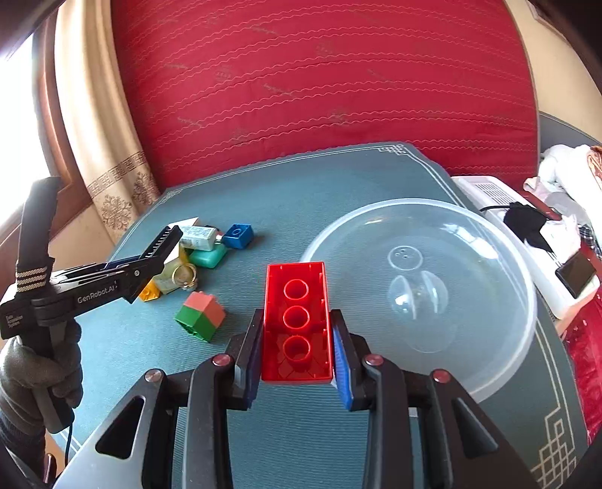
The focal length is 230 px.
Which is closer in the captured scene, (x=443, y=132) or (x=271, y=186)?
(x=271, y=186)

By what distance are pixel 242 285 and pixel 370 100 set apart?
0.636m

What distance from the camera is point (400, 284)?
203 mm

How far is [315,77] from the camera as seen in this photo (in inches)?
20.51

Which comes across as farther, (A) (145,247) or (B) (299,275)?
(A) (145,247)

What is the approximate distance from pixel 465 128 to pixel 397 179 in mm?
513

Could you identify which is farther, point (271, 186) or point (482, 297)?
point (271, 186)

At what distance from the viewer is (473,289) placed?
17.2cm

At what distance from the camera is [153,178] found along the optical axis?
687 mm

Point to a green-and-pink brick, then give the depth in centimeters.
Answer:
(201, 316), 20.2 centimeters

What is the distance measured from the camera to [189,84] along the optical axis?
53.3 centimetres

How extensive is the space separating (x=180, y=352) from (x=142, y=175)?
69.7 cm

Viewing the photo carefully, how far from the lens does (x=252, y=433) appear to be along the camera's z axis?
0.447ft

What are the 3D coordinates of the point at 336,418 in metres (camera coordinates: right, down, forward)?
(0.029, 0.116, 0.135)

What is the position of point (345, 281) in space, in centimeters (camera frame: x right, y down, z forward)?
(4.9, 2.4, 22.7)

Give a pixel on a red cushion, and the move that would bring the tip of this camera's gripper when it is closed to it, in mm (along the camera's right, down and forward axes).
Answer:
(320, 94), offset (67, -511, 422)

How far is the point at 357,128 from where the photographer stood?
1.963 ft

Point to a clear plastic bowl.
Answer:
[488, 263]

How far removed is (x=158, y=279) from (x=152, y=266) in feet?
0.278

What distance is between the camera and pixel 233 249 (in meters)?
0.321

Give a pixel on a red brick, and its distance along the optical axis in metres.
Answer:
[295, 289], 0.118 metres

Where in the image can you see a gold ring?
(184, 272)
